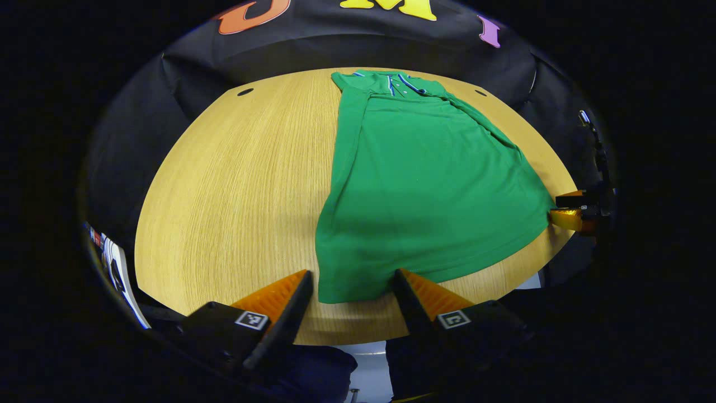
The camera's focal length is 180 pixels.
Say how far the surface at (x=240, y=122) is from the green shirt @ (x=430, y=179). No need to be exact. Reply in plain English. Approximately 340 mm.
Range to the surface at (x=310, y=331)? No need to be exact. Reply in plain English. Estimated at 109 mm.
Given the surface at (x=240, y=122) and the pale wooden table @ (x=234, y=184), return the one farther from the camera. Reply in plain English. My answer is the surface at (x=240, y=122).
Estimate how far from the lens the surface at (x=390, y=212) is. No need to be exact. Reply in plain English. It's roughly 162 mm from the lens.
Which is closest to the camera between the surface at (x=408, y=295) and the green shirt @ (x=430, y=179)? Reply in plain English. The surface at (x=408, y=295) sits closer.
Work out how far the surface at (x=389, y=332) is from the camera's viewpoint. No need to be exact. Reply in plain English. Approximately 110 mm.
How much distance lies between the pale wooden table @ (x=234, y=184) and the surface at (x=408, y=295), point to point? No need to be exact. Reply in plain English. It comes to 219 mm.
